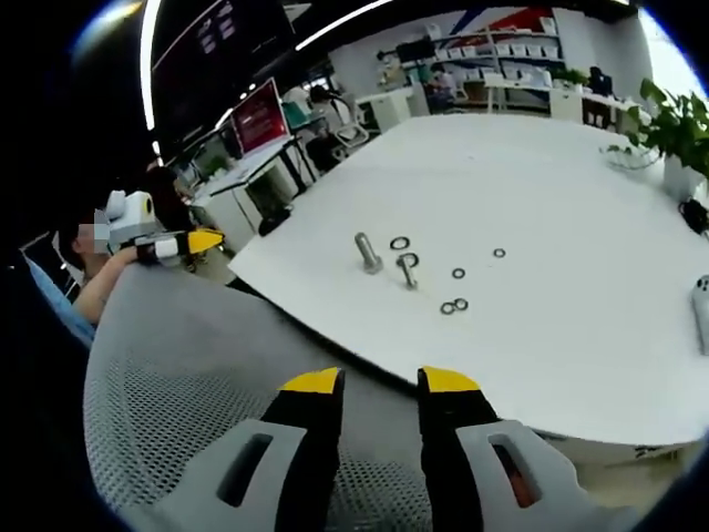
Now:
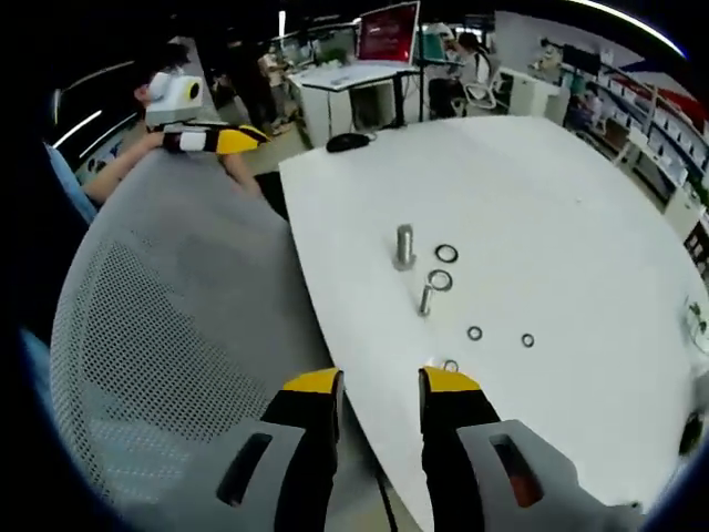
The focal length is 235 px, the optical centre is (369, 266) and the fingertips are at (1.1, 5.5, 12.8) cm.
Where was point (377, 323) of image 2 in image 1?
[382, 313]
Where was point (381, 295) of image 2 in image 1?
[371, 295]
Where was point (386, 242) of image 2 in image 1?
[350, 262]
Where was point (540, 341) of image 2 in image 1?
[509, 250]
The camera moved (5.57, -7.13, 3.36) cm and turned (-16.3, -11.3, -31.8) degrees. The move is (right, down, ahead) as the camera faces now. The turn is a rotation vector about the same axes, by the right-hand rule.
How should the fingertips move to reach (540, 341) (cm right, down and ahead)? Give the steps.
Same point in image 1: (509, 250)
Lens distortion: too large to triangulate
Depth by eye ≈ 23.2 cm
Right of the camera ≈ 21.9 cm
Down from the camera ≈ 9.7 cm
From the fingertips = (right, down, depth) - fingertips = (21.9, 9.7, 23.2) - (1.1, 5.5, 12.8) = (20.8, 4.2, 10.4) cm
Between the fingers? no
